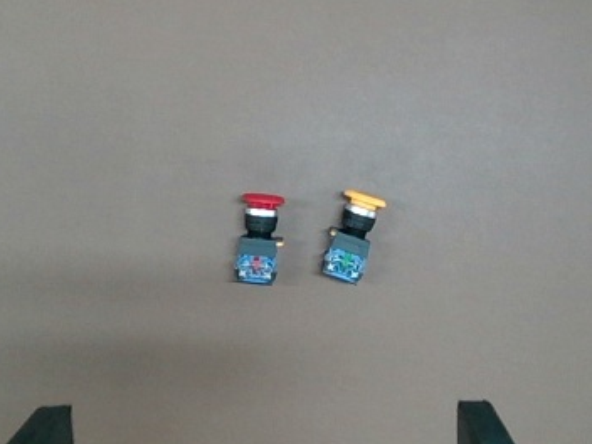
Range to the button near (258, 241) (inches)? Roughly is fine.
22

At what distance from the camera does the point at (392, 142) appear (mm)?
588

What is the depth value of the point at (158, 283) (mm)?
595

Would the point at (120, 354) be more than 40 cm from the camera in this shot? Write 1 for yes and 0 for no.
1

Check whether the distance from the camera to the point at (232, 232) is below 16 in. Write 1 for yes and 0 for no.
0

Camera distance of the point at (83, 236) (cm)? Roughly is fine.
59

